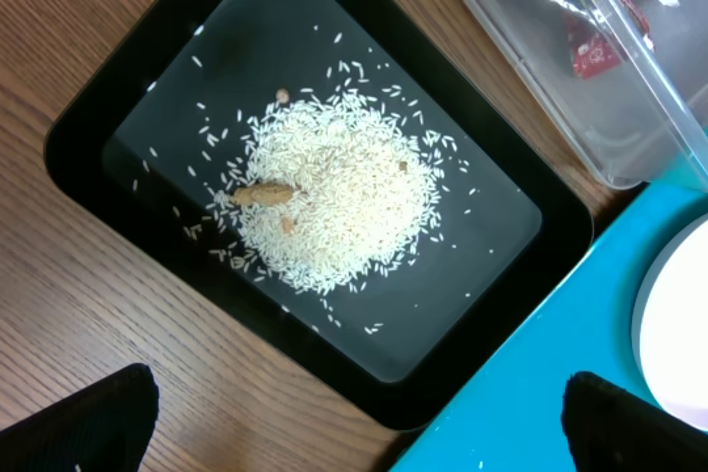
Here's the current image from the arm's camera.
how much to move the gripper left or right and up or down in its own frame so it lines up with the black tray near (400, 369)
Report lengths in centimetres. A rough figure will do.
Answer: right: 3 centimeters, then down: 15 centimeters
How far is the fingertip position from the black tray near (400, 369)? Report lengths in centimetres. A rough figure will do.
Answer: about 22 centimeters
